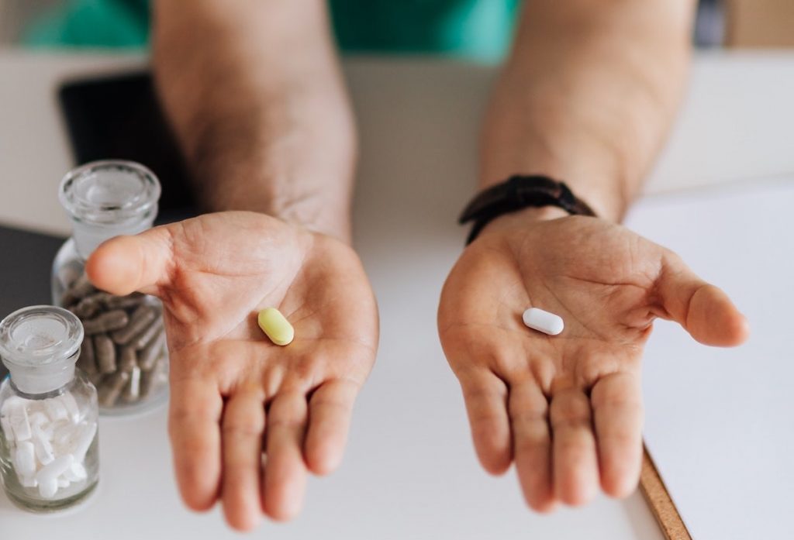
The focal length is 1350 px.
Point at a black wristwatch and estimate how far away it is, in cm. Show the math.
Position in the image: (520, 200)
Edge pixels: (463, 211), (572, 192)
Size in the image = √((572 - 463)² + (211 - 192)²) = 111 px
True size ≈ 6.1 cm
Depth = focal length × true size / size in the image = 1350 × 6.1 / 111 = 74.2 cm
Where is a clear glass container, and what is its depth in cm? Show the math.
Position in the image: (105, 313)
Edge pixels: (98, 161), (129, 413)
Size in the image = √((129 - 98)² + (413 - 161)²) = 254 px
True size ≈ 12.3 cm
Depth = focal length × true size / size in the image = 1350 × 12.3 / 254 = 65.4 cm
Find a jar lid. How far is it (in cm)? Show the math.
Position in the image: (109, 193)
Edge pixels: (58, 194), (160, 192)
Size in the image = √((160 - 58)² + (194 - 192)²) = 102 px
True size ≈ 4.9 cm
Depth = focal length × true size / size in the image = 1350 × 4.9 / 102 = 64.9 cm
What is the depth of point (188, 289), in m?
0.611
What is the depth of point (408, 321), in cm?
72.3
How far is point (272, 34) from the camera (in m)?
0.871
